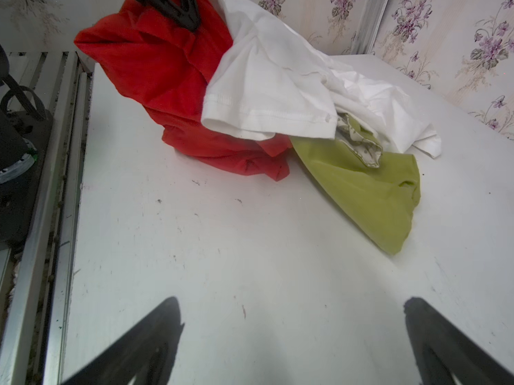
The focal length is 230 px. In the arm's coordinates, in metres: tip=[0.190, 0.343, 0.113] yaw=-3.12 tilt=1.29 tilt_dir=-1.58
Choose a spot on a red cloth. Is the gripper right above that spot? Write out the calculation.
Red cloth: at (159, 62)
Where the gripper would land: (268, 366)
Gap right in the picture ≈ -0.110 m
Gap up in the picture ≈ 0.166 m
Picture right, in the arm's axes = (cos(yaw), sin(yaw)) = (cos(-3.12), sin(-3.12)) = (-1.000, -0.022)
Picture up, in the arm's axes = (-sin(yaw), cos(yaw)) = (0.022, -1.000)
Move = gap right × picture right + gap up × picture up = -0.110 × (-1.000, -0.022) + 0.166 × (0.022, -1.000) = (0.114, -0.164) m
New position = tip + move = (0.190, 0.343) + (0.114, -0.164) = (0.304, 0.179) m
Distance to move = √(0.114² + (-0.164)²) = 0.200 m
Lined up (within 0.02 m)? 0.200 ≥ 0.02, so no
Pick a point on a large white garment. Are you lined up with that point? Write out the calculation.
Large white garment: at (278, 87)
Where the gripper would land: (268, 366)
Gap right in the picture ≈ -0.010 m (measured parallel to the ground, though from here the point appears right of the landing spot)
Gap up in the picture ≈ 0.170 m
Picture right, in the arm's axes = (cos(yaw), sin(yaw)) = (cos(-3.12), sin(-3.12)) = (-1.000, -0.022)
Picture up, in the arm's axes = (-sin(yaw), cos(yaw)) = (0.022, -1.000)
Move = gap right × picture right + gap up × picture up = -0.010 × (-1.000, -0.022) + 0.170 × (0.022, -1.000) = (0.014, -0.170) m
New position = tip + move = (0.190, 0.343) + (0.014, -0.170) = (0.204, 0.173) m
Distance to move = √(0.014² + (-0.170)²) = 0.171 m
Lined up (within 0.02 m)? 0.171 ≥ 0.02, so no
